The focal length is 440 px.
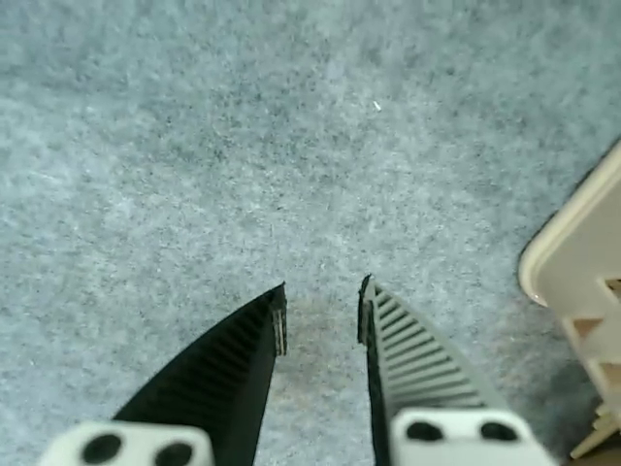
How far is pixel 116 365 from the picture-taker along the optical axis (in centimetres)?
18.2

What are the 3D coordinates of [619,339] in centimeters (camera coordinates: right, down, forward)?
(7.5, 2.6, 10.6)

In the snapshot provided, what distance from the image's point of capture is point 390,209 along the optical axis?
13.9 centimetres

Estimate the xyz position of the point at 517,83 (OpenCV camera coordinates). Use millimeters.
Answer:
(55, -39, 117)

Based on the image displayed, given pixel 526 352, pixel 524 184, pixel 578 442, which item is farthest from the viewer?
pixel 578 442

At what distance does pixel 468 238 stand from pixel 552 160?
3.3 cm

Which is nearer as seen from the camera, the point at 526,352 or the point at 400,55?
the point at 400,55

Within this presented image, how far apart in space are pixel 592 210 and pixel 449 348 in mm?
69

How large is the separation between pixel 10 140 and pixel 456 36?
0.130m

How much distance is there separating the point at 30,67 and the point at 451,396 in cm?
13.2

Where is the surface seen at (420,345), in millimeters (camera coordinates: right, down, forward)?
(25, 25, 98)

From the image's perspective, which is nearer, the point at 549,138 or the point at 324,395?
the point at 549,138

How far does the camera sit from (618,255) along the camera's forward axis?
4.50 inches

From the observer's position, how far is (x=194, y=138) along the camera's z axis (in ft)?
0.421

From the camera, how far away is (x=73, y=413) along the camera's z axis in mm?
201

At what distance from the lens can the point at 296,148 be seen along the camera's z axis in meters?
0.129

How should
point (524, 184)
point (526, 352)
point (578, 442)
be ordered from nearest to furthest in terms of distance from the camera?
point (524, 184) < point (526, 352) < point (578, 442)

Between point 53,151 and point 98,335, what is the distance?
0.077 m

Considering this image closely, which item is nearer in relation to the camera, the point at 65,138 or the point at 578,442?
the point at 65,138

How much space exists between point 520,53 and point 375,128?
0.041m

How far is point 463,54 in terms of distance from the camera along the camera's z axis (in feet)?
0.373

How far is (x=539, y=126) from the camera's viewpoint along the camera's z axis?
12.3 cm

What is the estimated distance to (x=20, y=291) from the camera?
0.535ft
